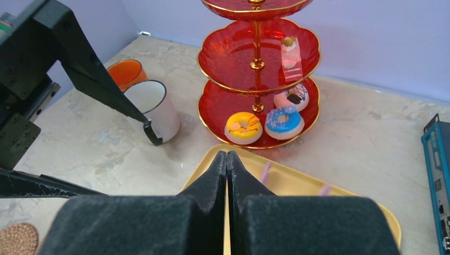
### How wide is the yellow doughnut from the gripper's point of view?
67 millimetres

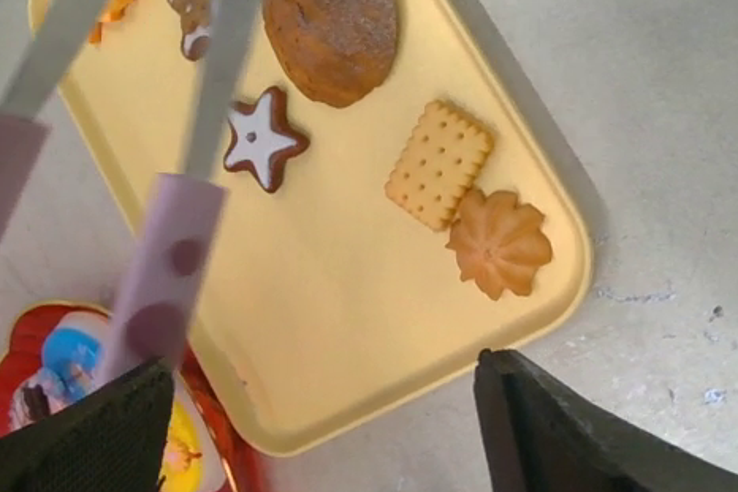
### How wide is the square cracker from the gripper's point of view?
32 millimetres

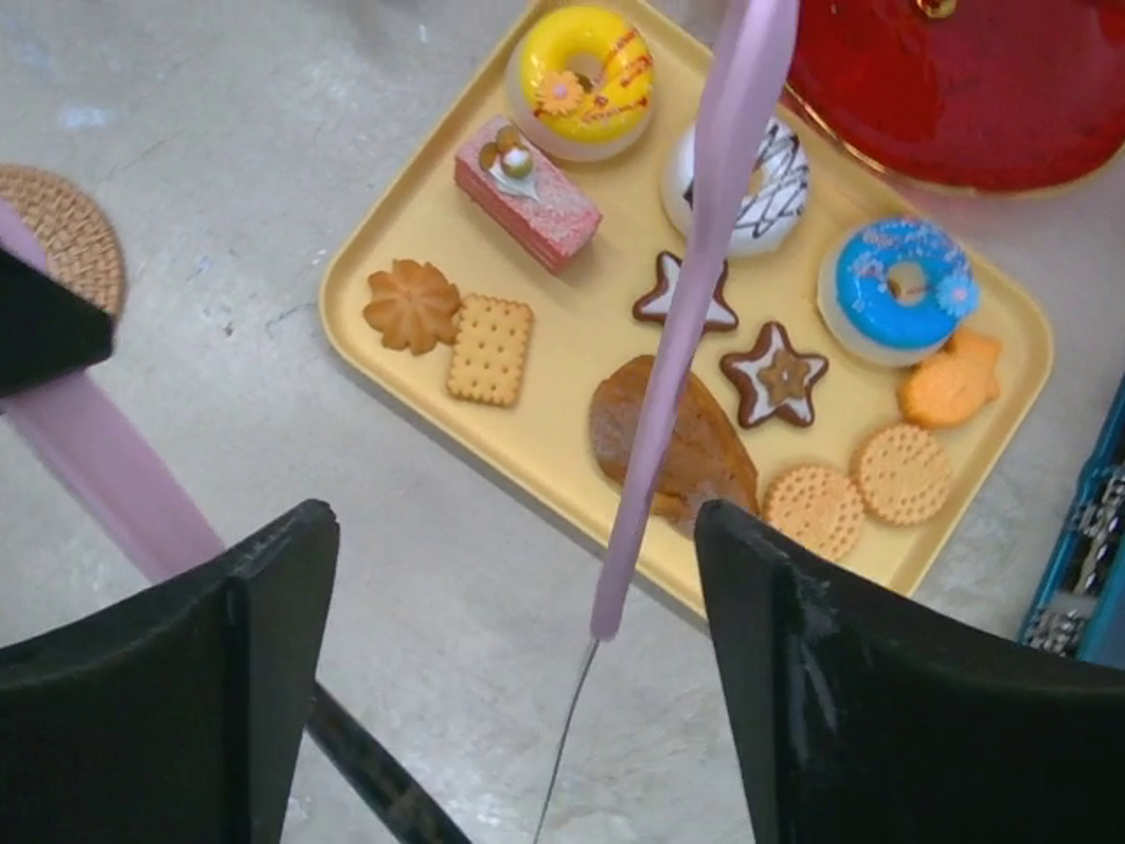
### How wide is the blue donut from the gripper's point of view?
62 millimetres

